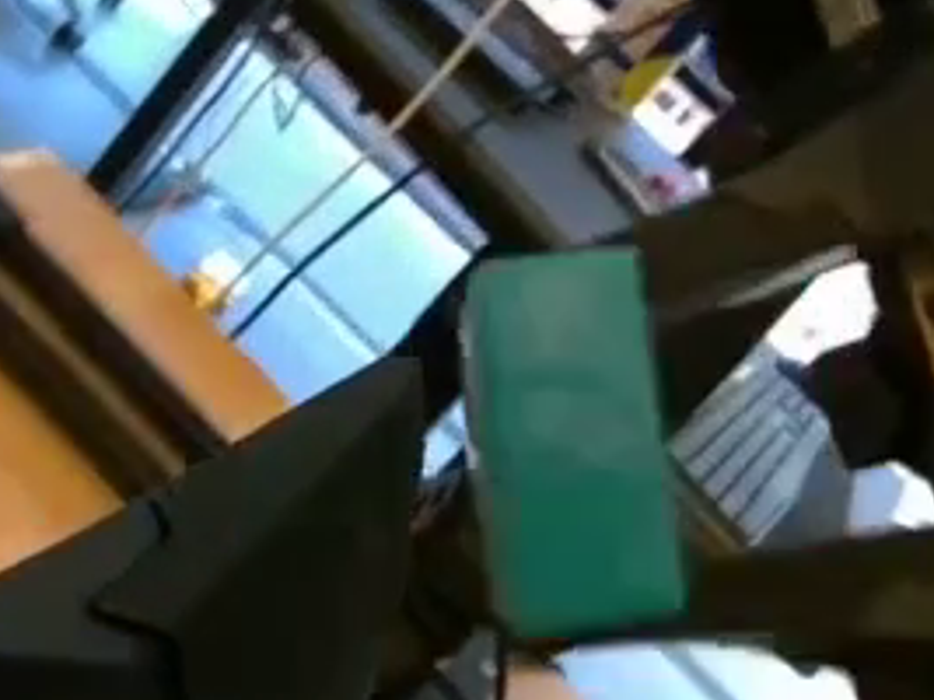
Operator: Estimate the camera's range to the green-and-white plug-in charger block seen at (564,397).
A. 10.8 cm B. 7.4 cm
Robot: A.
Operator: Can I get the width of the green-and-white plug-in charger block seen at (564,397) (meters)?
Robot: 0.017 m
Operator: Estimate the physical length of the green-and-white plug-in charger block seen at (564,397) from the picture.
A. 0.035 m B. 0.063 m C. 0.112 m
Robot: A.
